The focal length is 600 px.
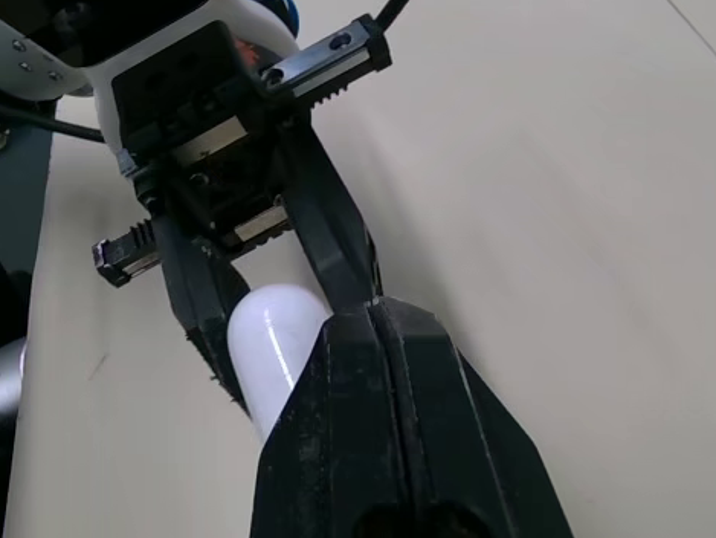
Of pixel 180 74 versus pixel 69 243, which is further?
pixel 69 243

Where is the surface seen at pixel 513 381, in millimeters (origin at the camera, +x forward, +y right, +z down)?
(239, 61, 44)

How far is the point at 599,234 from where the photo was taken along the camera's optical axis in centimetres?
26.4

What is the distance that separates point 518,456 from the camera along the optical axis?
65mm

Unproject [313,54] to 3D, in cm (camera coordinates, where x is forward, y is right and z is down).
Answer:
(15.4, -1.2, -5.6)

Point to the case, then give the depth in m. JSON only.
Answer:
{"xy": [277, 344], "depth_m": 0.101}

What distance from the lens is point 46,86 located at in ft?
0.88

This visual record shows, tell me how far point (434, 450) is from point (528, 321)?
7.79 inches

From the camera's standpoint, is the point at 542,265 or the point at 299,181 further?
the point at 542,265

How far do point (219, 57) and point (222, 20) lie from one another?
10 millimetres

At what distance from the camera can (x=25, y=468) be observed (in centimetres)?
26.1

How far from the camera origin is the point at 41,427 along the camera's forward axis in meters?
0.27

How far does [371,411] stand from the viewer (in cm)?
6.6

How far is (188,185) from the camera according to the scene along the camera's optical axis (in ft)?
0.51

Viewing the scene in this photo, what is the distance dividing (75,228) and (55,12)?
0.759ft

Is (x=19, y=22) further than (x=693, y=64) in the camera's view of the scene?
No

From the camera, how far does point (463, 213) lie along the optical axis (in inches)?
11.08
